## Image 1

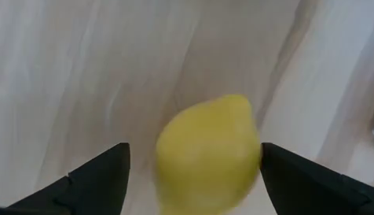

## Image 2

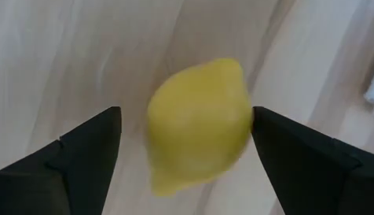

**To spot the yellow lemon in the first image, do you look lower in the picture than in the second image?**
yes

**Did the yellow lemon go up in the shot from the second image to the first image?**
no

